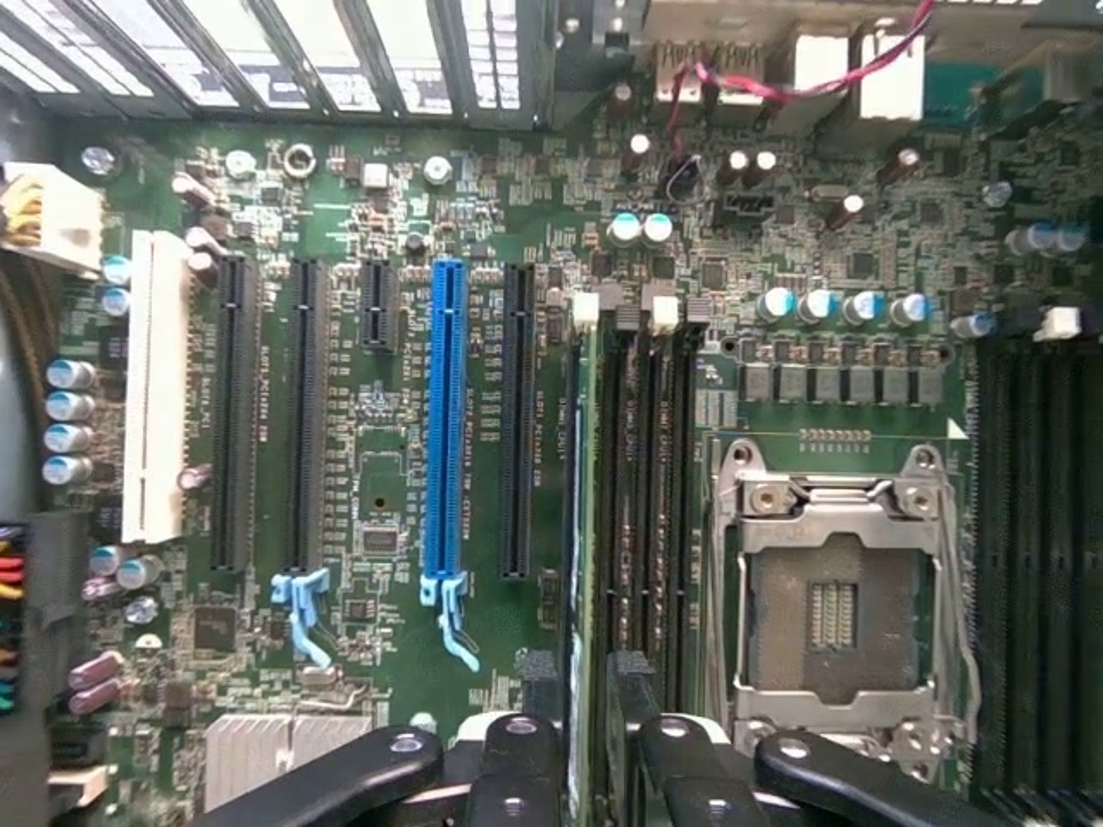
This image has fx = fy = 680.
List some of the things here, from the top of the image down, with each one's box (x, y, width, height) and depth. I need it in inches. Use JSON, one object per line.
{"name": "green computer motherboard", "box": [69, 115, 1034, 710], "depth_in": 8.0}
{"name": "silver metal heatsink", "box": [205, 715, 169, 96], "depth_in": 7.5}

